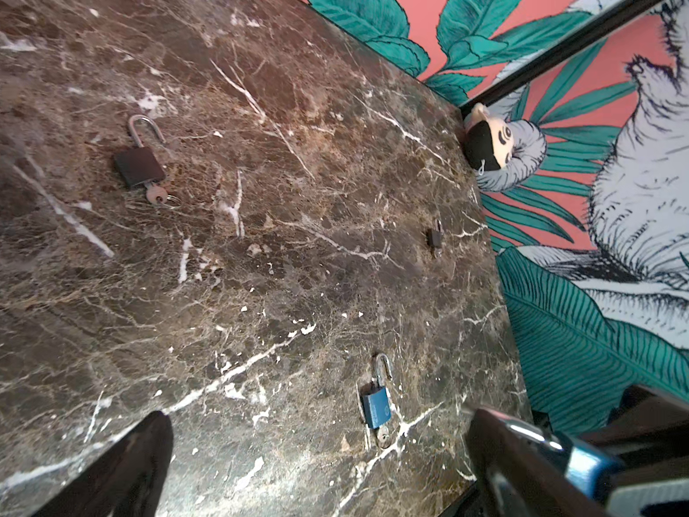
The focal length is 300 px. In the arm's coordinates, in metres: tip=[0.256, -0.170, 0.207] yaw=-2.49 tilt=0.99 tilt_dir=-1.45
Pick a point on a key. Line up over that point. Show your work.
Key: at (156, 195)
Spot straight below the gripper: (167, 393)
Error right in the image ≈ -0.033 m
Error up in the image ≈ 0.151 m
Image right, in the arm's axes = (cos(yaw), sin(yaw)) = (cos(-2.49), sin(-2.49)) = (-0.795, -0.606)
Image up, in the arm's axes = (-sin(yaw), cos(yaw)) = (0.606, -0.795)
Move = error right × image right + error up × image up = -0.033 × (-0.795, -0.606) + 0.151 × (0.606, -0.795) = (0.118, -0.100) m
New position = tip + move = (0.256, -0.170) + (0.118, -0.100) = (0.374, -0.270) m
Distance to move = √(0.118² + (-0.100)²) = 0.155 m
Lined up to begin with (within 0.02 m)? 0.155 ≥ 0.02, so no
